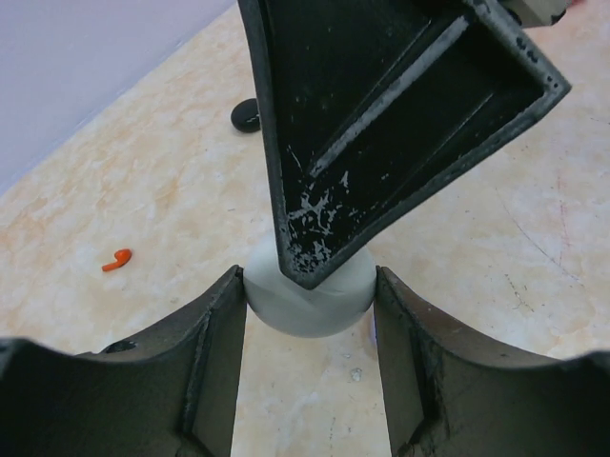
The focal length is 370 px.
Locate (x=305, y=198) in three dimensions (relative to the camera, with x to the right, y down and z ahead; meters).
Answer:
(-0.001, -0.008, 0.095)

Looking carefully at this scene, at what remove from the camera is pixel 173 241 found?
379 millimetres

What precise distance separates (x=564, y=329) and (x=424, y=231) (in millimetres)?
120

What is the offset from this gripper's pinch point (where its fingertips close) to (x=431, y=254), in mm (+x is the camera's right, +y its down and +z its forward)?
(98, 2, 153)

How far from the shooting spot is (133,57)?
58.7 cm

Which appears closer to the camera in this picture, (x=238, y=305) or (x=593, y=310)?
(x=238, y=305)

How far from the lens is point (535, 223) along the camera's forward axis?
0.296 metres

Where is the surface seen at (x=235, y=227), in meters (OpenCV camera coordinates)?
(-0.073, -0.002, 0.370)

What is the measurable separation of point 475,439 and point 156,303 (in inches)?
12.92

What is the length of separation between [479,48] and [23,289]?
1.569ft

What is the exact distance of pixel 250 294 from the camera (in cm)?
13.3

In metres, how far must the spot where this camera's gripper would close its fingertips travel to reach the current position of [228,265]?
0.211

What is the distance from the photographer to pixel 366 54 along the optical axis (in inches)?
3.03

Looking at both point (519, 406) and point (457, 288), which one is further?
point (457, 288)

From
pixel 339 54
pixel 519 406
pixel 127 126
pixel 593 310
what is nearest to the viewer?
pixel 519 406

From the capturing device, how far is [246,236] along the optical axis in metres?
0.360

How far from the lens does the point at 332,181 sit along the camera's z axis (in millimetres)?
91

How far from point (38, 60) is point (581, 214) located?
648 mm

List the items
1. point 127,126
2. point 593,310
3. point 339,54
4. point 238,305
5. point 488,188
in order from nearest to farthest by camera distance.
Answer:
1. point 339,54
2. point 238,305
3. point 593,310
4. point 488,188
5. point 127,126

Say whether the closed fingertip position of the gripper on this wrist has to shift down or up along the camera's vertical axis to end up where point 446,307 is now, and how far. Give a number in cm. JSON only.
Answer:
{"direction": "down", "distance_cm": 4.0}

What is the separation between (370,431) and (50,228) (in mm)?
425

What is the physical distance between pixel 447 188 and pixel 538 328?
0.137m

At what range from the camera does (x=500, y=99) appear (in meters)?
0.074

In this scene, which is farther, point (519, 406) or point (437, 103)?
point (437, 103)

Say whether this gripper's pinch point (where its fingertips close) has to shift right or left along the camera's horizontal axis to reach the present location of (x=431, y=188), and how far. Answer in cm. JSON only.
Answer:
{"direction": "right", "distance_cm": 2.7}

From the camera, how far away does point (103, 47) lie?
0.546 meters

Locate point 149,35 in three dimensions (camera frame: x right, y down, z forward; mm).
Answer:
(-258, -310, 591)
